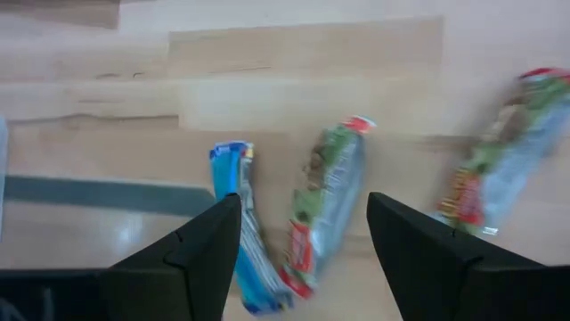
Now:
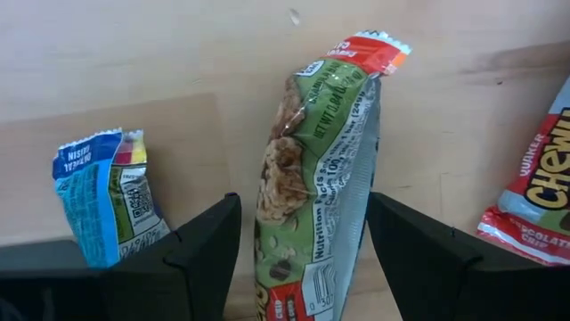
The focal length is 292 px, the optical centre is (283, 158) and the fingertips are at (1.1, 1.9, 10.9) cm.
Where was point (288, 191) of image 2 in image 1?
[312, 179]
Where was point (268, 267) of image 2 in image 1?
[295, 212]
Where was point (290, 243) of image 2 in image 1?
[309, 204]
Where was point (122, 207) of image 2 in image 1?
[239, 174]
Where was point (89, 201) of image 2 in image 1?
[226, 169]
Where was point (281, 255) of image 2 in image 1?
[303, 209]
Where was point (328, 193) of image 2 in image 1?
[332, 186]
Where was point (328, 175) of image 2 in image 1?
[332, 177]
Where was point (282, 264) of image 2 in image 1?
[302, 213]
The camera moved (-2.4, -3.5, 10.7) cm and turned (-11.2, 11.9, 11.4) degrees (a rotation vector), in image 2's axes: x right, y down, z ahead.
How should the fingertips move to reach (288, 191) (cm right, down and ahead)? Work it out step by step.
Match in image 1: (312, 179)
Lens distortion: small
Without the rotation = (312, 179) rotated by (11.2, -11.9, -11.4) degrees = (249, 122)
Parallax in y = 122 - 191 = -69 px
Pixels from centre = 122 - 158 = -36 px
Depth = (focal length * move down - pixels from centre * move ahead) / parallax = (292 * (-3.5) - (-36) * 10.7) / (-69) = (-1022 - (-385.2)) / (-69) = -636.8 / (-69) = 9.2 cm
Right of the camera = (x - centre x) * depth / focal length = (288 - 283) * 9.2 / 292 = 0.2 cm
Down from the camera = (y - centre y) * depth / focal length = (191 - 158) * 9.2 / 292 = 1.0 cm
Offset = (right, down, depth) - fingertips = (0.2, 1.0, 9.2) - (1.1, 1.9, 10.9) = (-0.9, -0.9, -1.7) cm
Between the fingers? maybe
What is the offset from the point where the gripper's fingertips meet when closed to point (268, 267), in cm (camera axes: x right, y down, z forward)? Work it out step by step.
Match in image 1: (295, 212)
Lens distortion: small
Without the rotation = (295, 212) rotated by (11.2, -11.9, -11.4) degrees = (239, 157)
Parallax in y = 157 - 267 = -110 px
Pixels from centre = 157 - 158 = -1 px
Depth = (focal length * move down - pixels from centre * move ahead) / parallax = (292 * (-3.5) - (-1) * 10.7) / (-110) = (-1022 - (-10.7)) / (-110) = -1011.3 / (-110) = 9.2 cm
Right of the camera = (x - centre x) * depth / focal length = (268 - 283) * 9.2 / 292 = -0.5 cm
Down from the camera = (y - centre y) * depth / focal length = (267 - 158) * 9.2 / 292 = 3.4 cm
Offset = (right, down, depth) - fingertips = (-0.5, 3.4, 9.2) - (1.1, 1.9, 10.9) = (-1.6, 1.5, -1.7) cm
Between the fingers? yes
